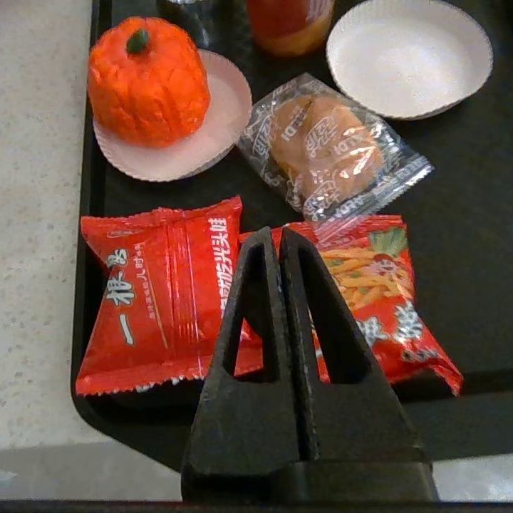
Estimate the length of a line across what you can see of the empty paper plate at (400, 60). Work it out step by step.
Real size ≈ 10.4 cm
Edge pixels: (327, 60), (493, 60)
Size in pixels = 493 − 327 = 166 px
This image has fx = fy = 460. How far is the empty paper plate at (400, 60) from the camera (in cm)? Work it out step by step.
Distance from the camera = focal length × real size ÷ size in pixels = 460 × 10.4 ÷ 166 = 28.8 cm
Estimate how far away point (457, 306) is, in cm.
24.0
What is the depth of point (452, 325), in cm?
23.6
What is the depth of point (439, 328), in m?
0.24
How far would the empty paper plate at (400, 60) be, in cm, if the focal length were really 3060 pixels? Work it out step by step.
Distance from the camera = focal length × real size ÷ size in pixels = 3060 × 10.4 ÷ 166 = 191.7 cm
